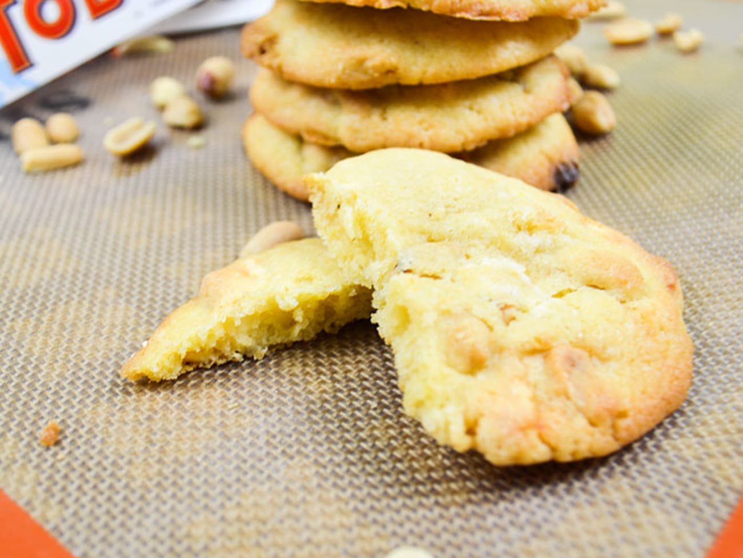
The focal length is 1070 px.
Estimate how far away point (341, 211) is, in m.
0.20
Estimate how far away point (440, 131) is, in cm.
23.0
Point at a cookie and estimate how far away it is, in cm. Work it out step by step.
Location: (507, 307)
Edge pixels: (308, 176), (662, 417)
Size in pixels = √((662 - 308)² + (417 - 176)²) = 428 px
Physical size ≈ 7.3 cm
Depth = focal length · physical size / size in pixels = 1070 · 7.3 / 428 = 18.2 cm
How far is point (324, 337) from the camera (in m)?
0.21
